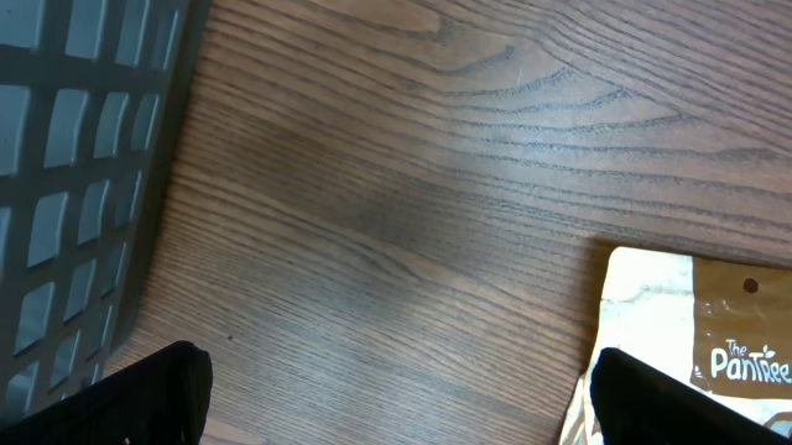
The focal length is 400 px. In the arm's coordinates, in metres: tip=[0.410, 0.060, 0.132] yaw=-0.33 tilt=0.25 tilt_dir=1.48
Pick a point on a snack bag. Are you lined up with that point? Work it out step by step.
Snack bag: at (697, 313)
Spot straight below the gripper: (410, 231)
Gap right in the image ≈ 0.144 m
Gap up in the image ≈ -0.030 m
Image right, in the arm's axes = (cos(yaw), sin(yaw)) = (cos(-0.33), sin(-0.33)) = (0.946, -0.324)
Image up, in the arm's axes = (-sin(yaw), cos(yaw)) = (0.324, 0.946)
Move = gap right × image right + gap up × image up = 0.144 × (0.946, -0.324) + (-0.030) × (0.324, 0.946) = (0.127, -0.075) m
Goal = tip + move = (0.410, 0.060) + (0.127, -0.075) = (0.537, -0.015) m
Distance to move = √(0.127² + (-0.075)²) = 0.147 m
Lined up (within 0.02 m)? 0.147 ≥ 0.02, so no
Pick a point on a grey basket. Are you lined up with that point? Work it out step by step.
Grey basket: at (97, 55)
Spot straight below the gripper: (410, 231)
Gap right in the image ≈ -0.102 m
Gap up in the image ≈ 0.078 m
Image right, in the arm's axes = (cos(yaw), sin(yaw)) = (cos(-0.33), sin(-0.33)) = (0.946, -0.324)
Image up, in the arm's axes = (-sin(yaw), cos(yaw)) = (0.324, 0.946)
Move = gap right × image right + gap up × image up = -0.102 × (0.946, -0.324) + 0.078 × (0.324, 0.946) = (-0.071, 0.107) m
Goal = tip + move = (0.410, 0.060) + (-0.071, 0.107) = (0.339, 0.167) m
Distance to move = √((-0.071)² + 0.107²) = 0.128 m
Lined up (within 0.02 m)? 0.128 ≥ 0.02, so no
